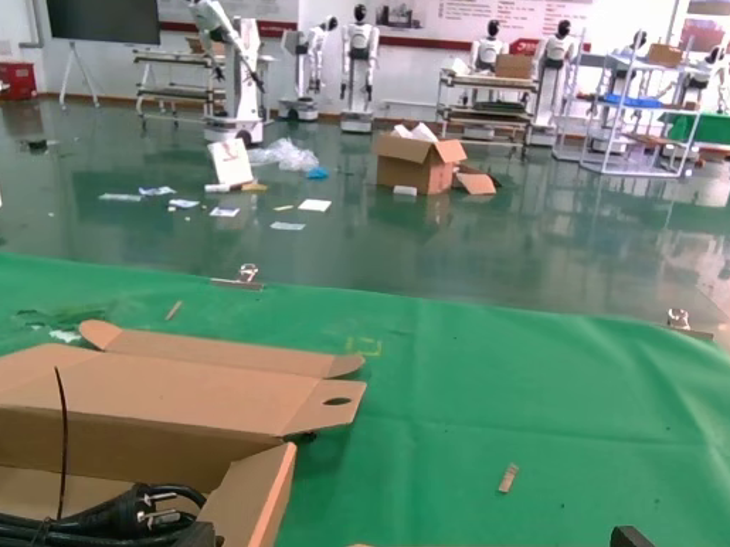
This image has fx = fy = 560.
Checking: how far is point column 111, row 183 from my camera right now, in m?
3.80m.
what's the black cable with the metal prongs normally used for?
It plugs into a mains outlet to power a device.
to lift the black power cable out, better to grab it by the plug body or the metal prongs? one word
Body
depth check: point column 0, row 152 beyond point column 257, row 231? (Y/N)
Y.
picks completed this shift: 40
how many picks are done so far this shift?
40 picks
How far is point column 691, row 257 located from the point seen at column 136, row 396, in m?
3.50m.
Please tell me whether point column 33, row 190 or the point seen at column 136, row 396 is farther from the camera.
Point column 33, row 190.
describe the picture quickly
A workshop with humanoid robots along the back wall, litter and a carton on a shiny floor, and an open cardboard box with a black power cable on a green-covered surface up front.
